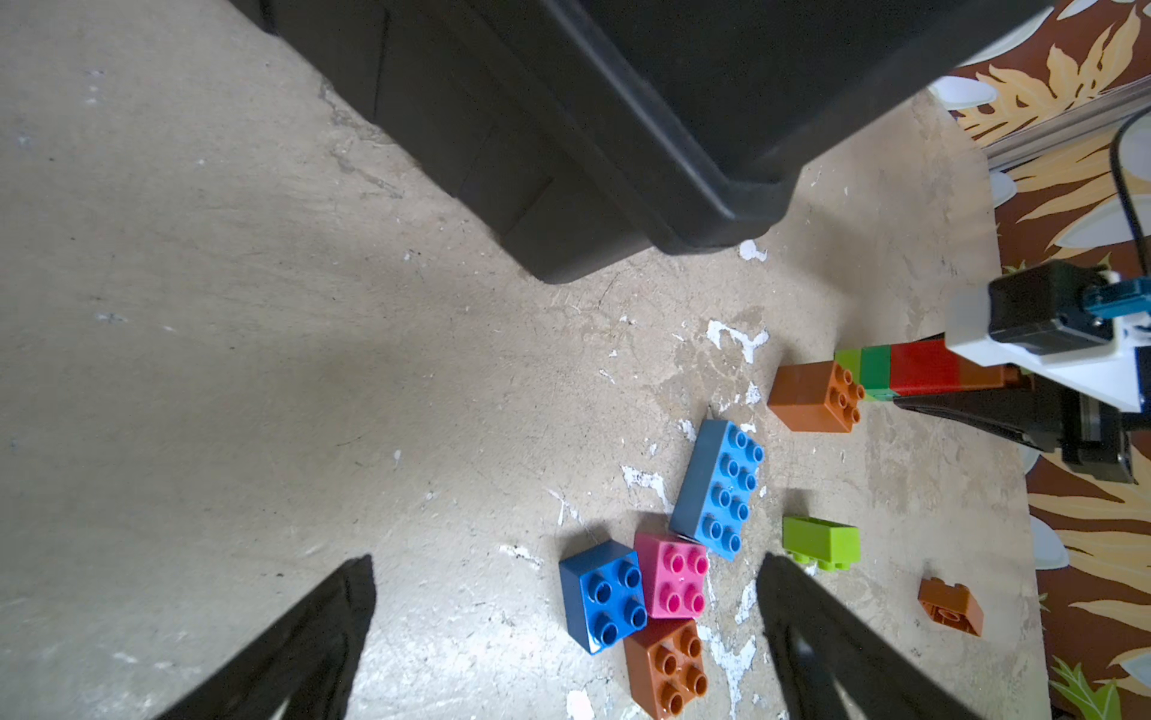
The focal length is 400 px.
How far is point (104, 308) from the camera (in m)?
0.124
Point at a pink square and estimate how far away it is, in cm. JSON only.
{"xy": [673, 561], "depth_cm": 19.5}
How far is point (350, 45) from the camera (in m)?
0.134
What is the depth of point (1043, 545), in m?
0.539
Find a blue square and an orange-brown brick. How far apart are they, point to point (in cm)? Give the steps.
Blue square: pixel (601, 578), depth ≈ 17.5 cm
Orange-brown brick: pixel (665, 648), depth ≈ 18.7 cm
Difference in the image plane ≈ 4.8 cm
Depth difference = 18.7 - 17.5 = 1.2 cm
Total distance = √(difference in the image plane² + depth difference²) = √(4.8² + 1.2²) = 4.9 cm
